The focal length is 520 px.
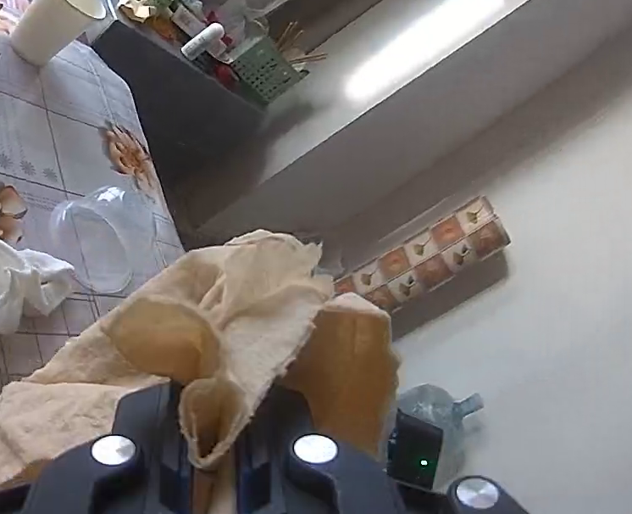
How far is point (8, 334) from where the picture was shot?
282mm

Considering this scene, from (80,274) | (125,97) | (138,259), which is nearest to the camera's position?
(80,274)

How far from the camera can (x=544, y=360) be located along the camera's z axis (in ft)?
5.49

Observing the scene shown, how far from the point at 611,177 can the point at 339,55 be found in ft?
3.49

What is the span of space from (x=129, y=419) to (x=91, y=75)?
560 mm

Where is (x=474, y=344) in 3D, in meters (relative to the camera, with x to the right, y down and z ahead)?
(0.567, 0.308, 1.778)

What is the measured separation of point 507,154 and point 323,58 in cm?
85.7

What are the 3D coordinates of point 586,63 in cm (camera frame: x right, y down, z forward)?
(107.9, -69.9, 172.1)

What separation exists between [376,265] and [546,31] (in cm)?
94.7

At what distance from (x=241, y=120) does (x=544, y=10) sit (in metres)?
0.96

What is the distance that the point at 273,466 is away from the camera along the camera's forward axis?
3.16 inches

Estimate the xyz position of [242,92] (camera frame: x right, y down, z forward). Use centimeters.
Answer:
(-17.9, -42.0, 128.6)

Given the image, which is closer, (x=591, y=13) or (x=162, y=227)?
(x=162, y=227)

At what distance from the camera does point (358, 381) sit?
11.1 cm

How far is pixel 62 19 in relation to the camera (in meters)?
0.42

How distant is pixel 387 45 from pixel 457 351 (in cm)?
104.6

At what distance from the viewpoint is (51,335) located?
0.32 meters

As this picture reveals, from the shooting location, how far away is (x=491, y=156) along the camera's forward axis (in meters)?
1.84

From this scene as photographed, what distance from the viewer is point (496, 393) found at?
1721 mm

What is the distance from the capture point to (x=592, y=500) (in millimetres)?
1509

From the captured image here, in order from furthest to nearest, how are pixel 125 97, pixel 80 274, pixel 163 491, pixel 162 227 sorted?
1. pixel 125 97
2. pixel 162 227
3. pixel 80 274
4. pixel 163 491

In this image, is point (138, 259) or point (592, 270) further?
point (592, 270)

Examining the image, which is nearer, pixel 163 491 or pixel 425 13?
pixel 163 491
